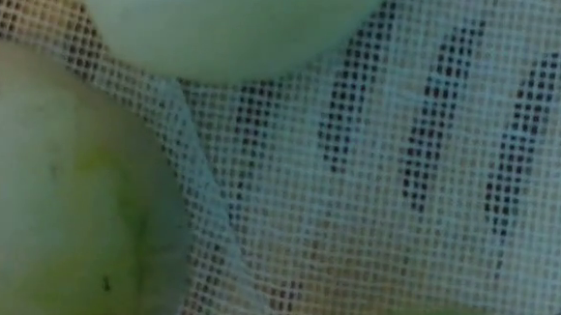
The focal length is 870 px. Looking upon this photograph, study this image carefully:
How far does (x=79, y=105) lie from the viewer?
0.121 metres

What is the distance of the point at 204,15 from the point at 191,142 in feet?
0.072

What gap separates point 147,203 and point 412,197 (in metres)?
0.041

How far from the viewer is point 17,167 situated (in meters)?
0.115

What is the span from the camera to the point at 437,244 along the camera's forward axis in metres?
0.134

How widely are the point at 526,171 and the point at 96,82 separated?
0.068 metres

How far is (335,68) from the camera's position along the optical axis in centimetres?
13.7

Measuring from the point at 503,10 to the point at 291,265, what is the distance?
0.052 metres

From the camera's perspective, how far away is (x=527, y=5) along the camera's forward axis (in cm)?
13.8

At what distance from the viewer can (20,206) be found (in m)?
0.114

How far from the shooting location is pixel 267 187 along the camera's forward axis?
0.134 meters

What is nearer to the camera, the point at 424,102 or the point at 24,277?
the point at 24,277

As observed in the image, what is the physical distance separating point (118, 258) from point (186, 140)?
0.081 ft

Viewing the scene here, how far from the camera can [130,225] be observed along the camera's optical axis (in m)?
0.120

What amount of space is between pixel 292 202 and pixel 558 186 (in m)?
0.042

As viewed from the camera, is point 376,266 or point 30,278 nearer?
point 30,278

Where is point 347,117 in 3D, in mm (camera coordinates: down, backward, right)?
(-6, -136, 11)

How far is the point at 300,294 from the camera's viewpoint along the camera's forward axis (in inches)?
5.24

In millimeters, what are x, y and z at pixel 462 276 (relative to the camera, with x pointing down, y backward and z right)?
(19, -134, 28)

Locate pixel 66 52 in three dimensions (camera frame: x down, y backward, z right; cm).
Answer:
(-1.6, -13.5, -3.3)

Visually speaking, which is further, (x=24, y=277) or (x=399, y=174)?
(x=399, y=174)
